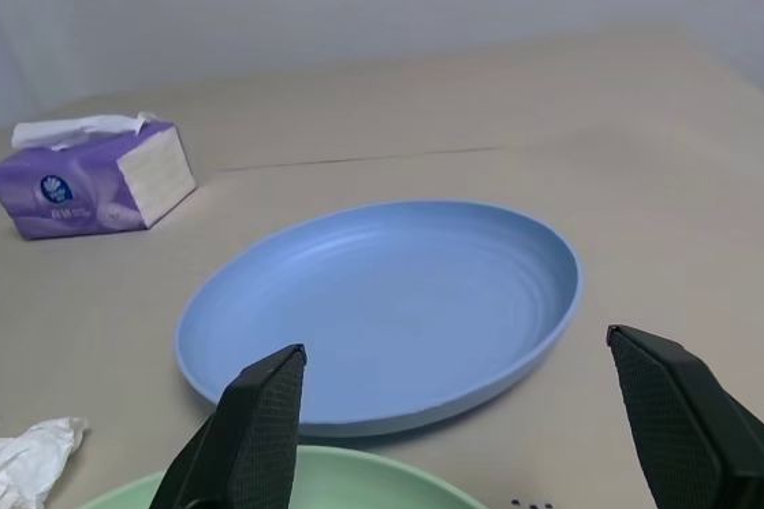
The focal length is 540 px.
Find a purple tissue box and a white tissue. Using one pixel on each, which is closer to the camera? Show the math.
Purple tissue box: pixel (118, 184), depth ≈ 41.3 cm
White tissue: pixel (23, 465), depth ≈ 21.3 cm
Comparison: 21.3 < 41.3
Closer to the camera: white tissue
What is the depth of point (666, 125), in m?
0.477
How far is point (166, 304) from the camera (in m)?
0.324
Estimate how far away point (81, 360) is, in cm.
28.4
